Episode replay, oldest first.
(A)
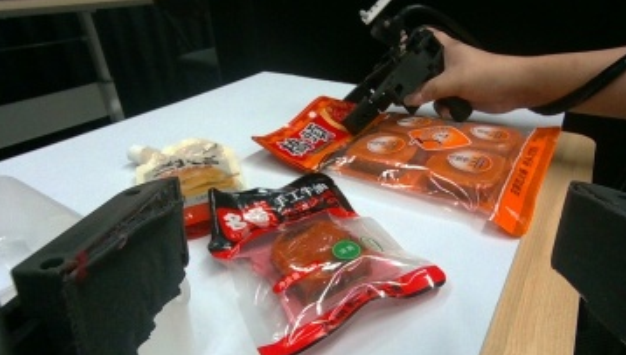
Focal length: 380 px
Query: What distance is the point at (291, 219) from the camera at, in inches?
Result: The point at (291, 219) sits about 11.0 inches away.
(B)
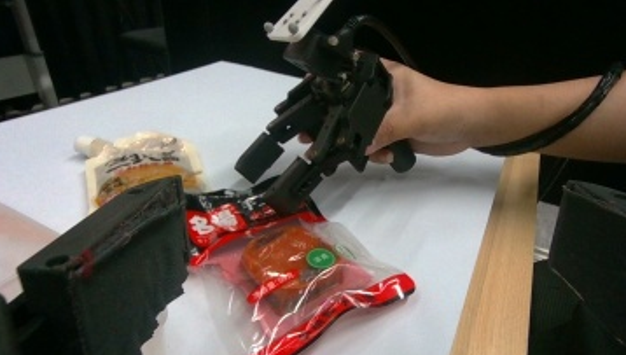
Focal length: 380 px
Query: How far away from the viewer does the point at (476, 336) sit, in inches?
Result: 8.8 inches or so.
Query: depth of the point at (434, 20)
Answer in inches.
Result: It's about 41.3 inches away.
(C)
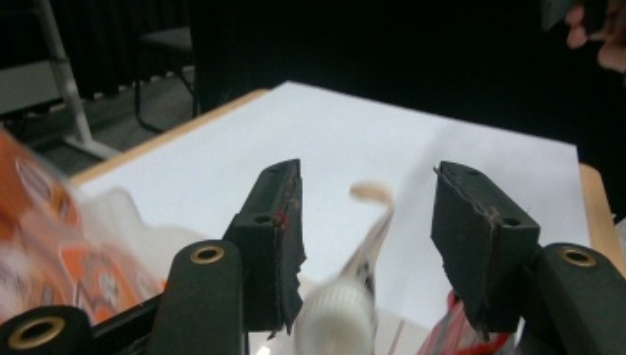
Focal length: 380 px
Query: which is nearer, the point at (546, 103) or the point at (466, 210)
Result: That would be the point at (466, 210).
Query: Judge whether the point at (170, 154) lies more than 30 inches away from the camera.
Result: no
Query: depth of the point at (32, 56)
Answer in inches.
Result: The depth is 70.8 inches.
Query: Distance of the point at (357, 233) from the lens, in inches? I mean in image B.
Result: About 11.3 inches.
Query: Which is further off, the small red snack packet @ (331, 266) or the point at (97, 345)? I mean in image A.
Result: Farther: the small red snack packet @ (331, 266)
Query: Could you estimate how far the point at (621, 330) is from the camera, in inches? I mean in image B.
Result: 2.8 inches or so.
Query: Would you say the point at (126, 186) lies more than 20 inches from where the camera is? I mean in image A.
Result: no
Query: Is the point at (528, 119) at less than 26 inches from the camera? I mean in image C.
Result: no
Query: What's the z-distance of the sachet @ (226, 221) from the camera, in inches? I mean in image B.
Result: I'd say 10.8 inches.
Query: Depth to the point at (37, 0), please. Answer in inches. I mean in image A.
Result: I'd estimate 41.4 inches.
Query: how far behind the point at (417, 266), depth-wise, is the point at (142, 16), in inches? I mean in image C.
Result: 77.3 inches behind.
